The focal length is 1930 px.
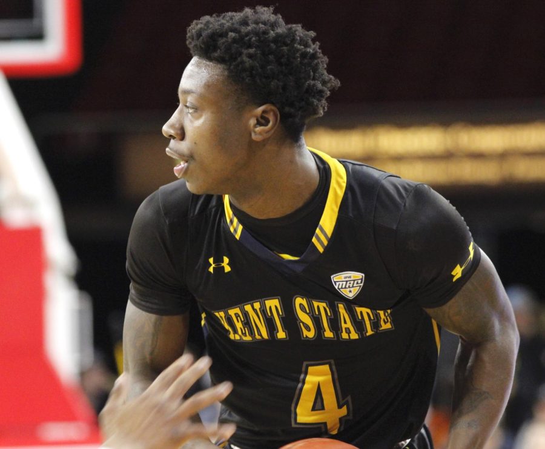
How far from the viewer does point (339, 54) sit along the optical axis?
72.4 feet

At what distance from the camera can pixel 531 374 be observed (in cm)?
1523

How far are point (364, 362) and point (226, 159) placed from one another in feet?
2.62

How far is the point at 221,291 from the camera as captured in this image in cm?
534

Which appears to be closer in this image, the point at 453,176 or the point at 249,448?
the point at 249,448

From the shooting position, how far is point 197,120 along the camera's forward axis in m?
4.97

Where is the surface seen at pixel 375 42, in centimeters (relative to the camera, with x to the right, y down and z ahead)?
(119, -211, 2237)

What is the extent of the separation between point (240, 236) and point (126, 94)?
16.9 m

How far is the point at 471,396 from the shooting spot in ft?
17.7

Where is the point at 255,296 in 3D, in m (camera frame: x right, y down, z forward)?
(-0.05, 0.20, 5.29)

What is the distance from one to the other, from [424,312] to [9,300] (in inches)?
190

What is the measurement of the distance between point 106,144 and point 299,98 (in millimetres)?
13191

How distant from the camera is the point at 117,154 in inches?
718

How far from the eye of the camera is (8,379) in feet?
33.0

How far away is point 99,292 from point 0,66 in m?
9.29

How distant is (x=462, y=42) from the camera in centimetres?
2166

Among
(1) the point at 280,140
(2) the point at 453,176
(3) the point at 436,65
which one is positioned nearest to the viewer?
(1) the point at 280,140

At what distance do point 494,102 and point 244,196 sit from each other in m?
15.3

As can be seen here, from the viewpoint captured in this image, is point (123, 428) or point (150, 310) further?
point (150, 310)

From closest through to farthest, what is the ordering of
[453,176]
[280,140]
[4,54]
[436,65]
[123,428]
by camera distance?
[123,428], [280,140], [4,54], [453,176], [436,65]

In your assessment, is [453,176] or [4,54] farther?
[453,176]

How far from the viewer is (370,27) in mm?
22766

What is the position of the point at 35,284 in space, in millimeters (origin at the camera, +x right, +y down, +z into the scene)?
(-1242, 314, 10133)
